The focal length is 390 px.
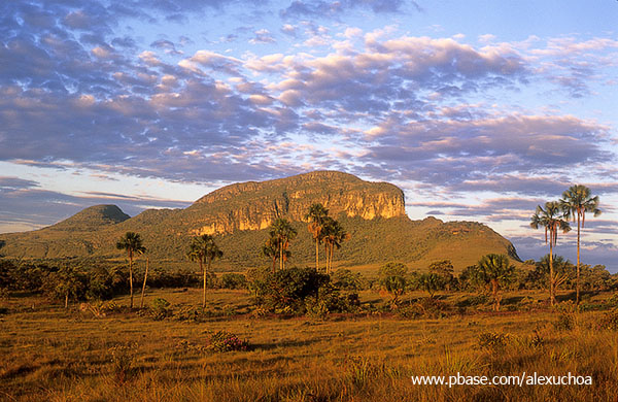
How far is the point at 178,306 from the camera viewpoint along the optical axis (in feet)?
176

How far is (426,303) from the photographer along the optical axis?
42.2m

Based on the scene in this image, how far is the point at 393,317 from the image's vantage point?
37.6 m

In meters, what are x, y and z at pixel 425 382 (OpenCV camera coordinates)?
(1.25, 1.95, 4.22)

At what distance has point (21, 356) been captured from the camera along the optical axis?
685 inches

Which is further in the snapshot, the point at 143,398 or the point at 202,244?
the point at 202,244

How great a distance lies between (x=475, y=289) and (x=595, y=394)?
75468 mm

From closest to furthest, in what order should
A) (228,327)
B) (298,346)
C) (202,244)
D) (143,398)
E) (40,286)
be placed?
(143,398), (298,346), (228,327), (202,244), (40,286)

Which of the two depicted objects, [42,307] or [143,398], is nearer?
[143,398]

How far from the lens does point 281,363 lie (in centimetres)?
1496

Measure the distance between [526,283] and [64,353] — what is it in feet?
261

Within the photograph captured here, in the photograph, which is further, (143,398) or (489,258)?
(489,258)

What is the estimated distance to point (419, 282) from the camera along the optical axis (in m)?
64.3

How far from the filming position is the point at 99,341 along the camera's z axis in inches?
914

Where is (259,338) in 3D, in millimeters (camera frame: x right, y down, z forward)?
(-3196, 8797, 25219)

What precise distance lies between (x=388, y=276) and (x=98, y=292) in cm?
4601

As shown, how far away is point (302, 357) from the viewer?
1700 cm

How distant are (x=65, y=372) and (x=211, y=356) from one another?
567 centimetres

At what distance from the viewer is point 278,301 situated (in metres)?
45.5

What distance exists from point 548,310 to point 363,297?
31.3 m

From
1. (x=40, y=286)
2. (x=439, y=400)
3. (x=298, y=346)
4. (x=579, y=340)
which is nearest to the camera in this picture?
(x=439, y=400)

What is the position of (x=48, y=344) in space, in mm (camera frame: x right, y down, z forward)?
(-14339, 7922, 21734)

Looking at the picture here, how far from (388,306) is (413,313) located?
11969 millimetres
